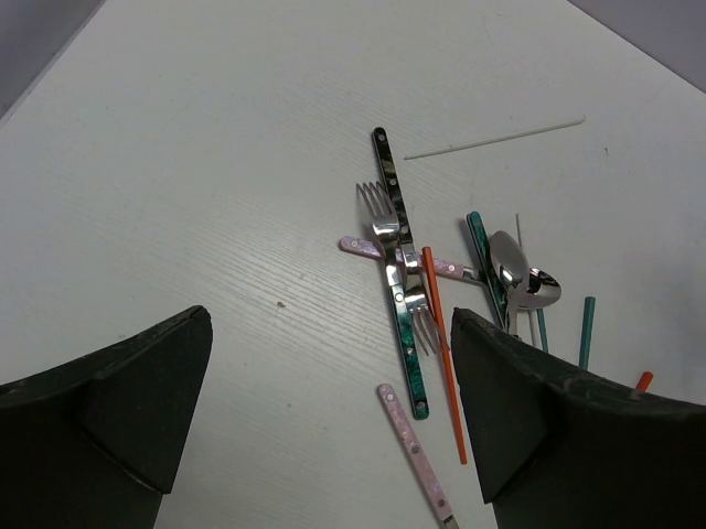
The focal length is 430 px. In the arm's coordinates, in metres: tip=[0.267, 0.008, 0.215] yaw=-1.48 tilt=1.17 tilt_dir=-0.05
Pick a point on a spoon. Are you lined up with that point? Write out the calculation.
Spoon: at (509, 259)
Spot straight below the gripper: (261, 354)
Gap right in the picture ≈ 0.217 m
Gap up in the picture ≈ 0.088 m
Picture right, in the arm's axes = (cos(yaw), sin(yaw)) = (cos(-1.48), sin(-1.48)) = (0.091, -0.996)
Picture up, in the arm's axes = (-sin(yaw), cos(yaw)) = (0.996, 0.091)
Move = gap right × picture right + gap up × picture up = 0.217 × (0.091, -0.996) + 0.088 × (0.996, 0.091) = (0.107, -0.208) m
New position = tip + move = (0.267, 0.008) + (0.107, -0.208) = (0.374, -0.200) m
Length of the move = √(0.107² + (-0.208)²) = 0.234 m
Lined up (within 0.02 m)? 0.234 ≥ 0.02, so no
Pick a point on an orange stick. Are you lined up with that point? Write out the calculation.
Orange stick: at (427, 258)
Spot straight below the gripper: (261, 354)
Gap right in the picture ≈ 0.138 m
Gap up in the picture ≈ 0.084 m
Picture right, in the arm's axes = (cos(yaw), sin(yaw)) = (cos(-1.48), sin(-1.48)) = (0.091, -0.996)
Picture up, in the arm's axes = (-sin(yaw), cos(yaw)) = (0.996, 0.091)
Move = gap right × picture right + gap up × picture up = 0.138 × (0.091, -0.996) + 0.084 × (0.996, 0.091) = (0.096, -0.130) m
New position = tip + move = (0.267, 0.008) + (0.096, -0.130) = (0.363, -0.122) m
Length of the move = √(0.096² + (-0.130)²) = 0.162 m
Lined up (within 0.02 m)? 0.162 ≥ 0.02, so no
